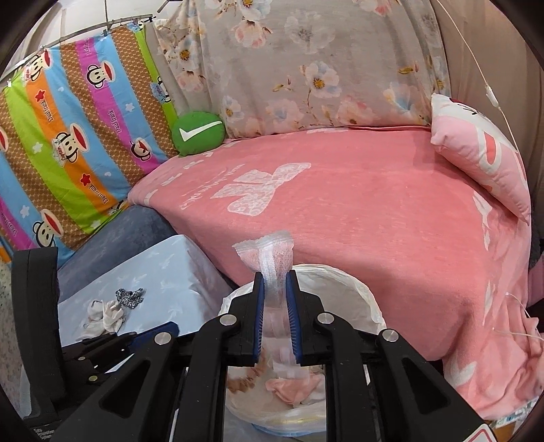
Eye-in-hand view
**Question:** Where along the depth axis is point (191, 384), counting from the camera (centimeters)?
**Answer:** 4.6 cm.

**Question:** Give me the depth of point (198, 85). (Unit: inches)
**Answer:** 39.5 in.

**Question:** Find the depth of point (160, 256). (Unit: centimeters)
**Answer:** 51.0 cm.

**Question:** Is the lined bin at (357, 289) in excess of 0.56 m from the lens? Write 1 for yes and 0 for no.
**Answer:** 0

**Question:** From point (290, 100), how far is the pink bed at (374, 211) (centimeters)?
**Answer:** 74.5 cm.

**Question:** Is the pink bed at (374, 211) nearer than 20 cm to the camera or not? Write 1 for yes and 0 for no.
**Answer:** 0

